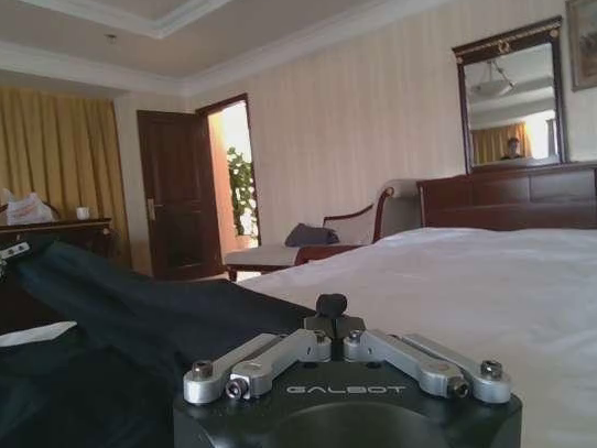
What's the 3D distance the surface at (327, 132) to the surface at (325, 138)? [feet] Digits only.
0.2

depth from camera for the surface at (191, 217)
[feet] Digits only.
17.2

Based on this photo, what's the distance between the surface at (142, 217) and the surface at (418, 79)? [feet] Digits only.
10.9

What's the depth to the surface at (455, 22)? [feet] Digits only.
10.9

